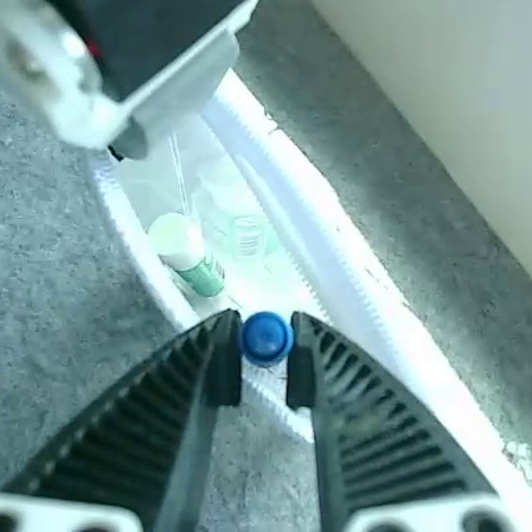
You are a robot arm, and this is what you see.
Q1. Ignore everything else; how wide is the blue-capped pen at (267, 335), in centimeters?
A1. 1 cm

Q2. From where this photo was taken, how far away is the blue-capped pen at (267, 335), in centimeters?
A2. 13 cm

